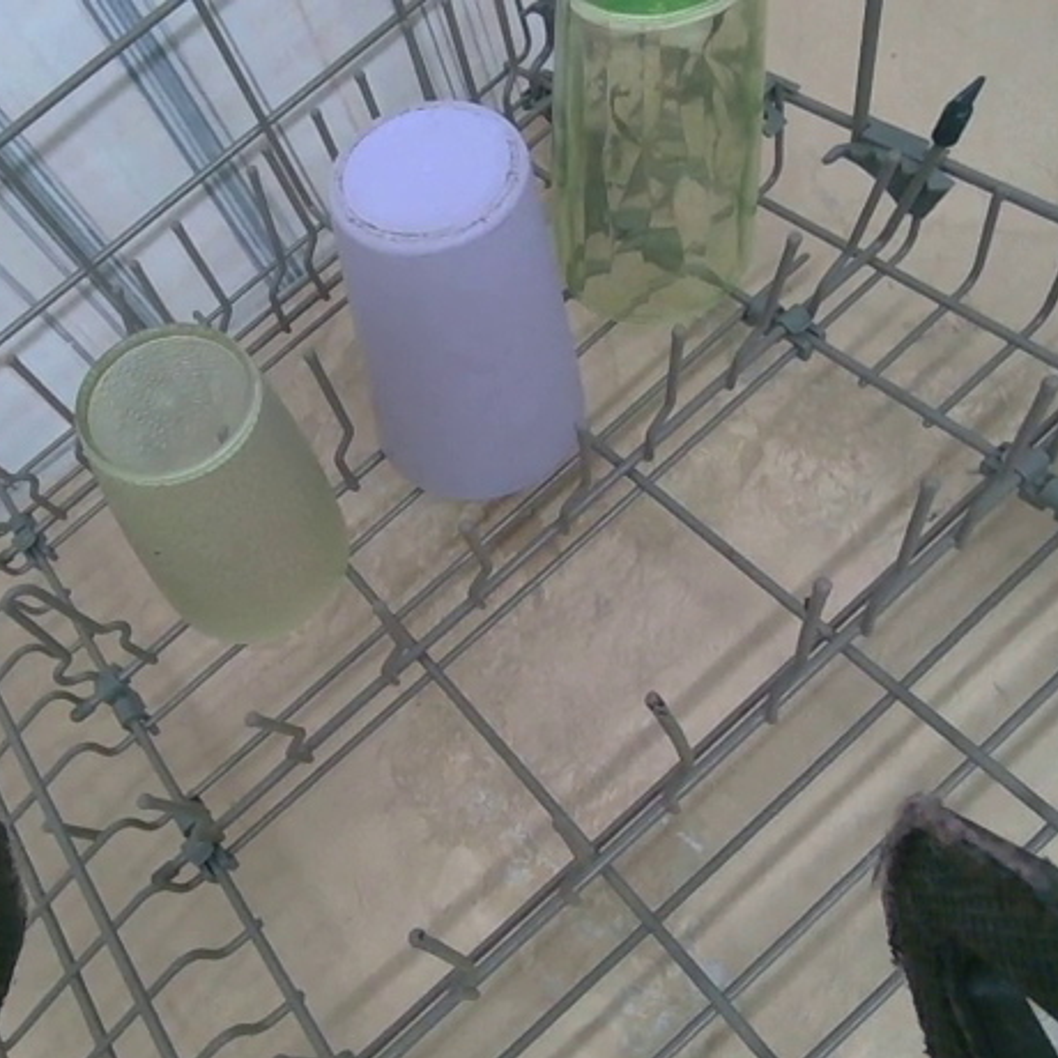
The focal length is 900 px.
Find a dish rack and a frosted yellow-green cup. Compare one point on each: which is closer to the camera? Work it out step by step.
Dish rack: pixel (231, 741), depth ≈ 39.3 cm
Frosted yellow-green cup: pixel (205, 470), depth ≈ 26.3 cm
Comparison: 26.3 < 39.3
Closer: frosted yellow-green cup
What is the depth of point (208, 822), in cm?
34.0
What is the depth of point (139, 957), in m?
0.36
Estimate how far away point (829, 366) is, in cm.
38.5
